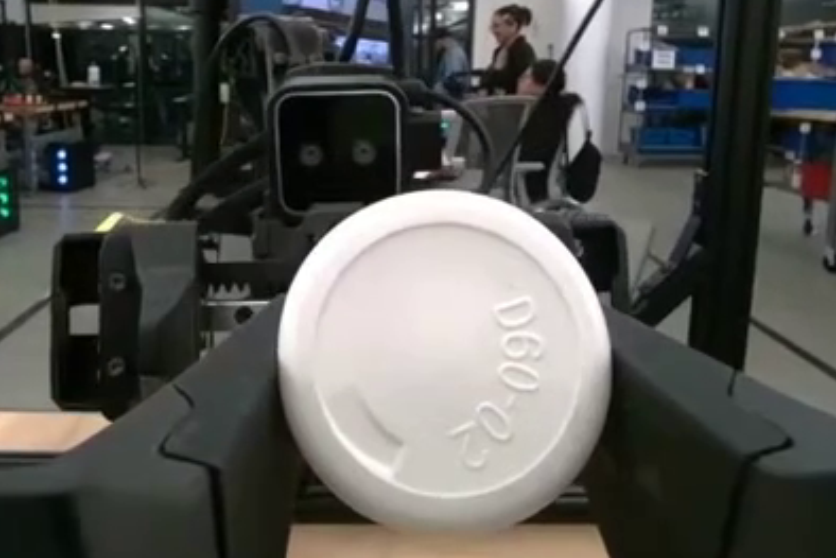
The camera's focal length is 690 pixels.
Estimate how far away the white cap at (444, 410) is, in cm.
7.6
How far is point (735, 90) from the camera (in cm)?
51.4
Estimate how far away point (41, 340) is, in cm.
301.1
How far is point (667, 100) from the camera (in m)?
5.591
